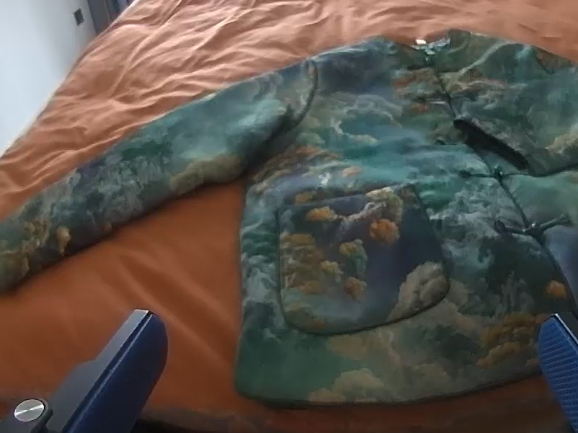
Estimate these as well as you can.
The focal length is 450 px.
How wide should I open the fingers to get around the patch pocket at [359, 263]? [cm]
13.9 cm.
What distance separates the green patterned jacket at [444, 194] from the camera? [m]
0.419 m.
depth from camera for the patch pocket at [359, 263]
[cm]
37.4 cm.
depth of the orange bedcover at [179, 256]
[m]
0.408 m.
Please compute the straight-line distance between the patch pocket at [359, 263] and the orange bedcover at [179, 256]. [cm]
17.7 cm.
